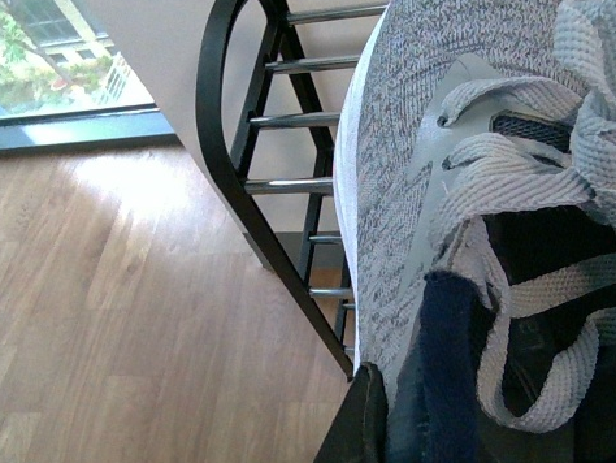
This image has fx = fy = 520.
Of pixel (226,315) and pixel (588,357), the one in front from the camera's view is pixel (588,357).
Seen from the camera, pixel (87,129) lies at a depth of 1210 millimeters.
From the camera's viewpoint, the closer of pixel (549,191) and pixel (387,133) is pixel (549,191).
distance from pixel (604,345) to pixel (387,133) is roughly 74 millimeters
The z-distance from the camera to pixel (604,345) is 117 millimeters.
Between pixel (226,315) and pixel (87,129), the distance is 606 millimeters.
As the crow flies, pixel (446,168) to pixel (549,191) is 23 millimeters.
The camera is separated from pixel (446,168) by 104 millimeters.
